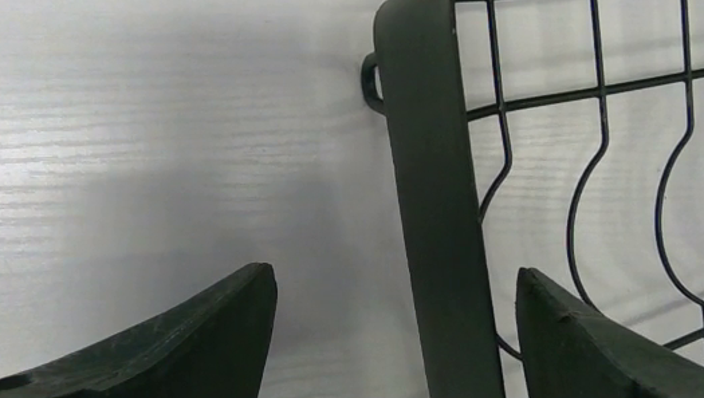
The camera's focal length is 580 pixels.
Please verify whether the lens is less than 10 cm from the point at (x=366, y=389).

no

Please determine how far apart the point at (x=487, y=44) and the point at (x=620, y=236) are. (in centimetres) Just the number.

8.6

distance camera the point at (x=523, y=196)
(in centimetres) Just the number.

19.1

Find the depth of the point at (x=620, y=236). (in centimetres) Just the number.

20.3

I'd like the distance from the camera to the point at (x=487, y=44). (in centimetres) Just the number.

18.2

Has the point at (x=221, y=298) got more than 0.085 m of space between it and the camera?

yes

